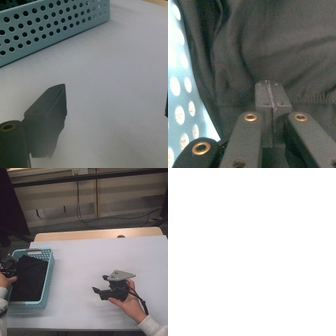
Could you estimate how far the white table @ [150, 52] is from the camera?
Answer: Approx. 24.5 centimeters.
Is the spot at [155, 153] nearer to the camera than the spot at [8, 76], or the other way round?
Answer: The spot at [155, 153].
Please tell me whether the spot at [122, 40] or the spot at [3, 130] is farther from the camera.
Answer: The spot at [122, 40].
